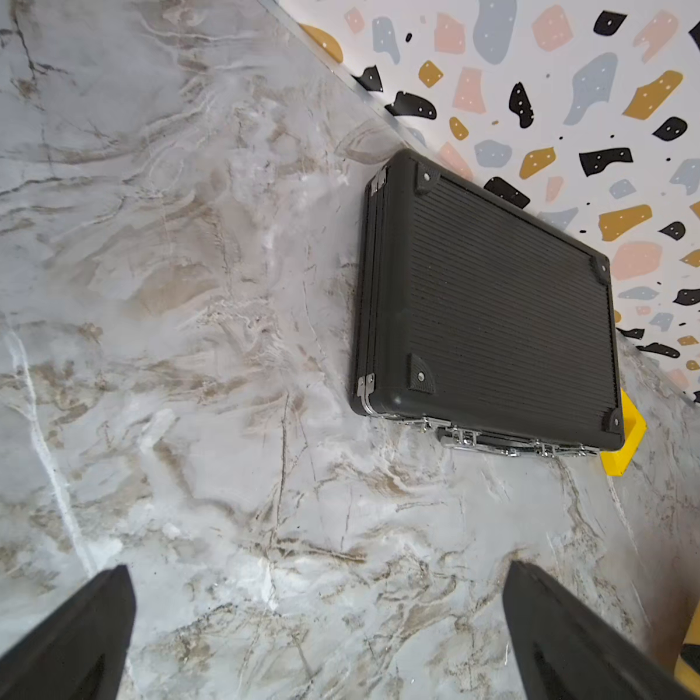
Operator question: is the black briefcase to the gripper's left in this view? No
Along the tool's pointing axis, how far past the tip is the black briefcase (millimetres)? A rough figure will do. About 238 mm
